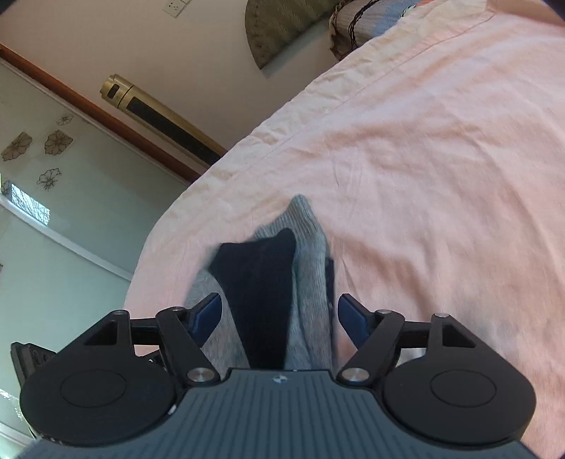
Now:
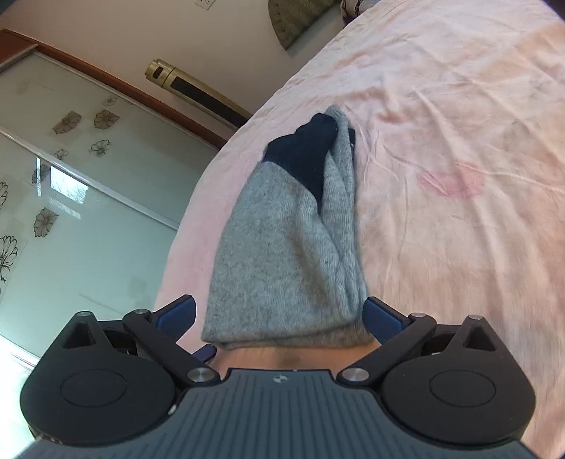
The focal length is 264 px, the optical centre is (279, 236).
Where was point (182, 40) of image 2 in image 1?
[145, 53]
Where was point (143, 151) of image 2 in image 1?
[96, 182]
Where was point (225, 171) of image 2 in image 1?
[171, 252]
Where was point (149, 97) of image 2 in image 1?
[107, 116]
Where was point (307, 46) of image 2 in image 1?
[285, 66]
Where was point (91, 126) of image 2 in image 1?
[41, 151]
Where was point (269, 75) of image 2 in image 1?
[240, 97]
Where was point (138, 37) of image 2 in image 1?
[99, 46]
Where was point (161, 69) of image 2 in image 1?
[118, 87]
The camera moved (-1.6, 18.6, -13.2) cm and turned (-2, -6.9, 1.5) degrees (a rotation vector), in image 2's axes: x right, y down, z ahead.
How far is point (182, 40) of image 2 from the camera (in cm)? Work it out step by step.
In image 1: (145, 53)
Lens distortion: too large to triangulate
Depth ≈ 108.7 cm
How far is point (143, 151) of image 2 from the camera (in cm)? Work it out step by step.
In image 1: (96, 182)
Lens distortion: too large to triangulate
Depth ≈ 123.1 cm
